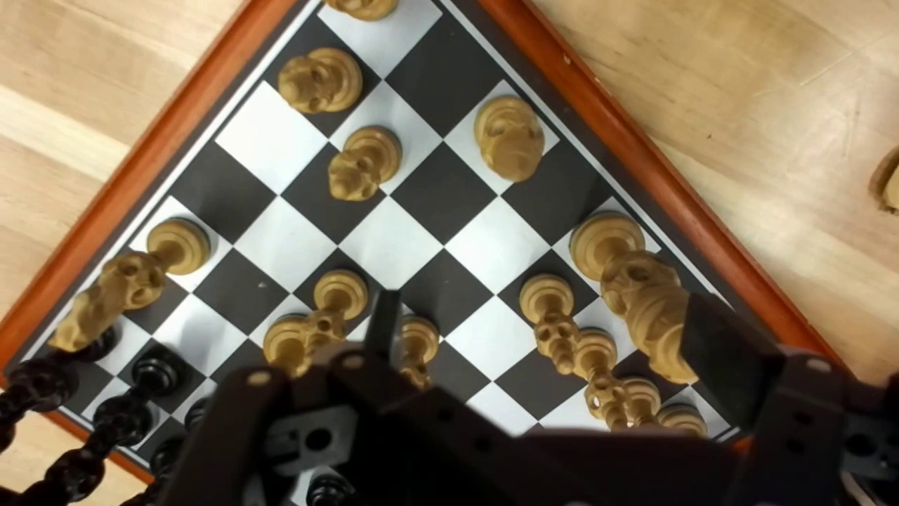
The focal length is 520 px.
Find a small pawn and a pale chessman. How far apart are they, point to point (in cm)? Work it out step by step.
Small pawn: at (363, 166), depth: about 20.6 cm
Pale chessman: at (129, 283), depth: about 22.0 cm
Gap across the image: about 11.3 cm
Depth gap = 22.0 - 20.6 = 1.4 cm
Distance = sqrt(gap across the image^2 + depth gap^2) = sqrt(11.3^2 + 1.4^2) = 11.4 cm
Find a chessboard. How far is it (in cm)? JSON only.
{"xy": [454, 232], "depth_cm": 26.6}
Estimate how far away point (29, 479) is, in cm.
36.5
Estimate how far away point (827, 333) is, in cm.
30.4
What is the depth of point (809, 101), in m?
0.256
